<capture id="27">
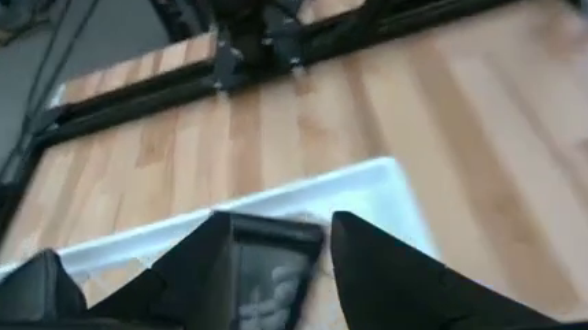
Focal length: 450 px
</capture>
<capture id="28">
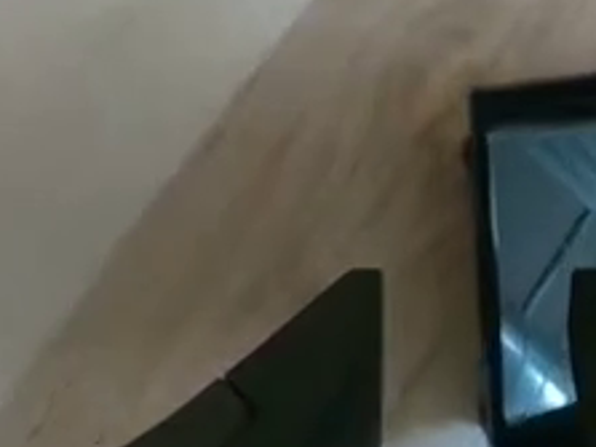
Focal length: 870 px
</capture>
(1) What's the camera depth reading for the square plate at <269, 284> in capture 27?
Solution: 8.0 inches
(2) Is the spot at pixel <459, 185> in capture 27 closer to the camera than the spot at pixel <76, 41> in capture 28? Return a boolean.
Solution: False
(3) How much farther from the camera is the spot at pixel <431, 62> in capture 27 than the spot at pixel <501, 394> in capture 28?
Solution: 15.8 inches
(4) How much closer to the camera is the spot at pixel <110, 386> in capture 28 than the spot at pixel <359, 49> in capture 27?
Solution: 18.7 inches
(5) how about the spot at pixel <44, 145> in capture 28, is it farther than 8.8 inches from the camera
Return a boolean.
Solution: False
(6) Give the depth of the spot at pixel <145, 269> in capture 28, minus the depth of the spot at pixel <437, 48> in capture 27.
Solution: -16.9 inches
